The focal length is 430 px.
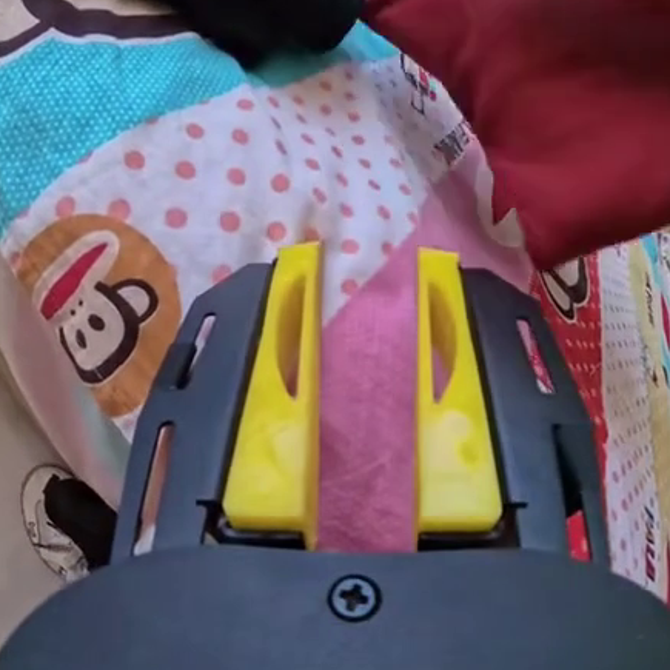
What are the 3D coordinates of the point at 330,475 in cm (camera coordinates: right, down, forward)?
(-0.3, 5.9, 18.2)

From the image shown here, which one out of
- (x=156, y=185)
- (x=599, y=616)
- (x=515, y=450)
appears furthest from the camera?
(x=156, y=185)

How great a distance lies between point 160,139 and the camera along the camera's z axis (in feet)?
0.561

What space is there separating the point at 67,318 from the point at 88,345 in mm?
15

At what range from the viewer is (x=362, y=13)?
241mm

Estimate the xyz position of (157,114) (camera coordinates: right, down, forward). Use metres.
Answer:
(-0.083, -0.096, 0.173)

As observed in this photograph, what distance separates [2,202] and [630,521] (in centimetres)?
45.1

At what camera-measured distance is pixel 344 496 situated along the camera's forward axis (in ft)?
0.597

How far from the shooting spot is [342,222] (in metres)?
0.216

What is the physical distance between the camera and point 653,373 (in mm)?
504

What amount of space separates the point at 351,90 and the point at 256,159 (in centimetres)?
14.3

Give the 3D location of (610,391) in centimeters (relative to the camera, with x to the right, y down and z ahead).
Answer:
(26.3, 6.4, 37.0)

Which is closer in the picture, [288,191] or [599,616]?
[599,616]

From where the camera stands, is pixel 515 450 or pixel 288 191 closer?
pixel 515 450

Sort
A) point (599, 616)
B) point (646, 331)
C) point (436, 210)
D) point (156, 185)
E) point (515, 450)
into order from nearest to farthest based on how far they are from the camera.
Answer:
point (599, 616) → point (515, 450) → point (156, 185) → point (436, 210) → point (646, 331)

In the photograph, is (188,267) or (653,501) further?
(653,501)

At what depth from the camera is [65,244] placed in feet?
0.508

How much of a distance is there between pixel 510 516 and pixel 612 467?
0.313m

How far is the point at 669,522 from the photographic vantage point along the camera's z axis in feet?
1.174

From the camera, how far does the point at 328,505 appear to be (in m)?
0.180

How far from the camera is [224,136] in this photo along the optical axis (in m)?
0.186

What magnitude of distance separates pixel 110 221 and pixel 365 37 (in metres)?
0.330

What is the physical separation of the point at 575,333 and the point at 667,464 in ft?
0.771
